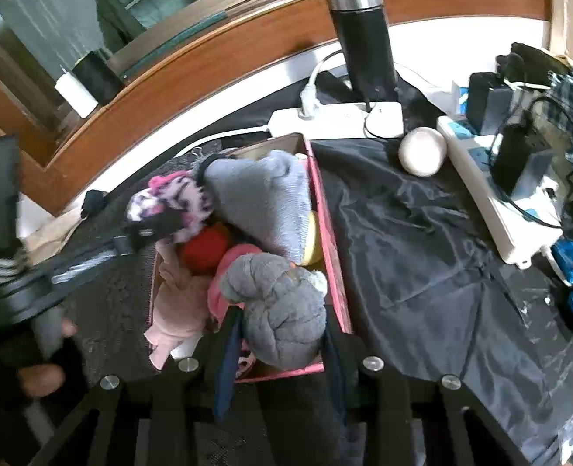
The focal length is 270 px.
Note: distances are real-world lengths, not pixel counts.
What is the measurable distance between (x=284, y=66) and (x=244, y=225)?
39.1 cm

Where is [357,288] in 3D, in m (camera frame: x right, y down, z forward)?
(0.065, 0.050, 0.234)

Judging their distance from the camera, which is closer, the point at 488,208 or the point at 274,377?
the point at 274,377

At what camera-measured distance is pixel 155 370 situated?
25.5cm

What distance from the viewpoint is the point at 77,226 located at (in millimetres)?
497

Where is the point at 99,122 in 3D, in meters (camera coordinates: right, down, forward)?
(-0.348, -0.214, 0.383)

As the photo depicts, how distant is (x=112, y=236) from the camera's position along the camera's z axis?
11.6 centimetres

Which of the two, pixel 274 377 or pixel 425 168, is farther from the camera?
pixel 425 168

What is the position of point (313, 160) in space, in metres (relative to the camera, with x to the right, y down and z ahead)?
(0.028, -0.073, 0.262)

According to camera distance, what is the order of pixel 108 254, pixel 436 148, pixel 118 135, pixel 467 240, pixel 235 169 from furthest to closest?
pixel 118 135, pixel 436 148, pixel 467 240, pixel 235 169, pixel 108 254

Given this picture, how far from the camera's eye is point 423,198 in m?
0.251

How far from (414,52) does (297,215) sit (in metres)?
0.515

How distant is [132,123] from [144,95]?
6.3 centimetres

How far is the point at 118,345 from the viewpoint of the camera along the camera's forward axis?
11.49 inches

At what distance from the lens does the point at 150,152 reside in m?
0.481

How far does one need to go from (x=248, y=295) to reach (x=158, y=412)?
0.069m

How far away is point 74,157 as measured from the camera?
409 millimetres

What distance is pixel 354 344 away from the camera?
87 millimetres

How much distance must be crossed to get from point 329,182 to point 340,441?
10.44 inches

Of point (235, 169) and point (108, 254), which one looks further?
point (235, 169)

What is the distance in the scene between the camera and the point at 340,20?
0.773ft

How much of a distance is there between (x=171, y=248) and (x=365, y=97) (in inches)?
11.93

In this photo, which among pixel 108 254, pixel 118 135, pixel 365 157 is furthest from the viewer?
pixel 118 135
